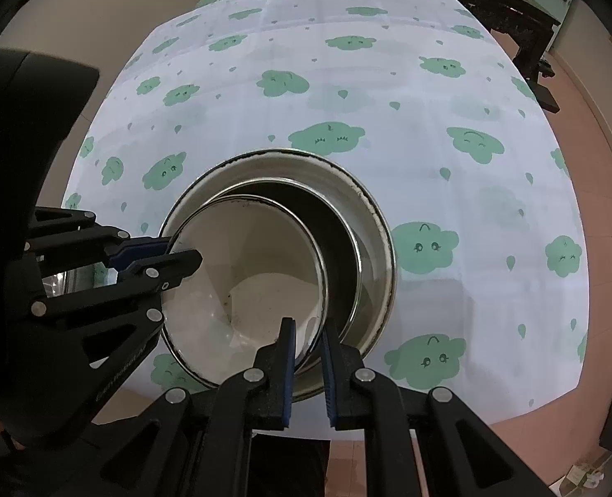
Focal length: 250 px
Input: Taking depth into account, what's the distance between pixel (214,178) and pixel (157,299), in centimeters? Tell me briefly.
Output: Roughly 9.6 centimetres in a straight line.
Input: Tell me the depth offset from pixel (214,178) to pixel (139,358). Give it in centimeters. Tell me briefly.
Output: Depth difference is -8.8 centimetres.
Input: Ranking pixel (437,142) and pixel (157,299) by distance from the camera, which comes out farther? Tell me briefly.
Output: Pixel (437,142) is deeper.
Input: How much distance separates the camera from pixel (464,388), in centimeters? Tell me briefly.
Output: Close to 15.7 centimetres.
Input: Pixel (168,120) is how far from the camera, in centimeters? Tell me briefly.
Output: About 27.8 centimetres.
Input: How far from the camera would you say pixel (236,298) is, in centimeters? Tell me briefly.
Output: Approximately 17.0 centimetres.
